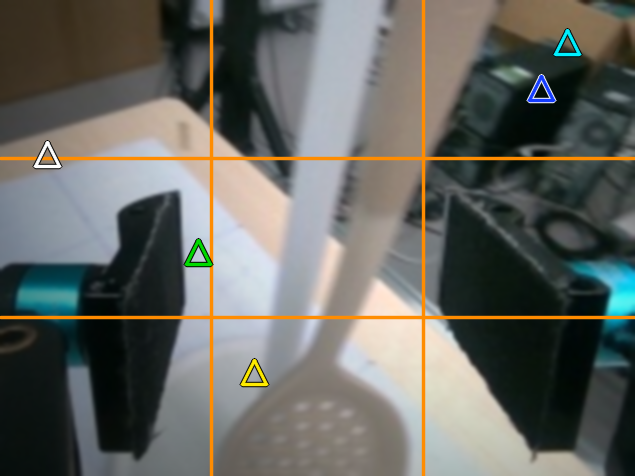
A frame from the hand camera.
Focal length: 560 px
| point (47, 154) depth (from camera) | 0.6 meters |
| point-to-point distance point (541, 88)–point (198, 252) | 1.3 meters |
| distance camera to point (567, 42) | 2.3 meters |
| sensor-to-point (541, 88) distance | 1.6 meters |
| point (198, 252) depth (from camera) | 0.5 meters |
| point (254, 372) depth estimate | 0.4 meters |
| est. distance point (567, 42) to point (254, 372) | 2.3 meters |
